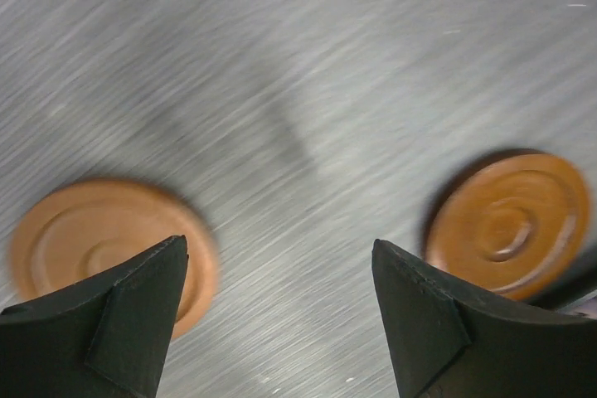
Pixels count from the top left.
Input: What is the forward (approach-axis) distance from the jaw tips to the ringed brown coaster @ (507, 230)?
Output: 5.0 centimeters.
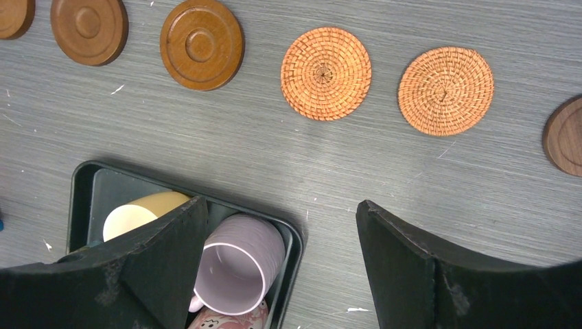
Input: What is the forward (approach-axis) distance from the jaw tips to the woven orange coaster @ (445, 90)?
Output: 19.5 centimeters.
